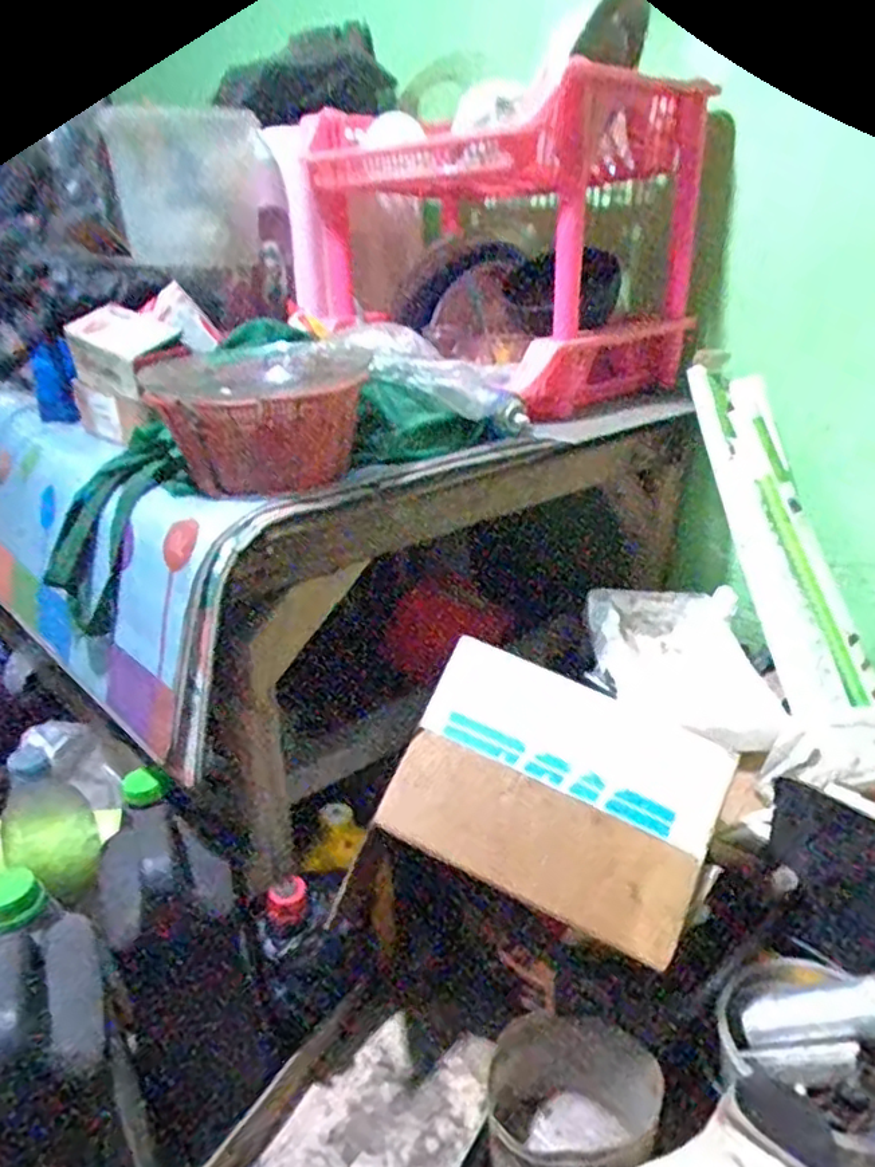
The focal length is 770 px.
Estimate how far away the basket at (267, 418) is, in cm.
74.4
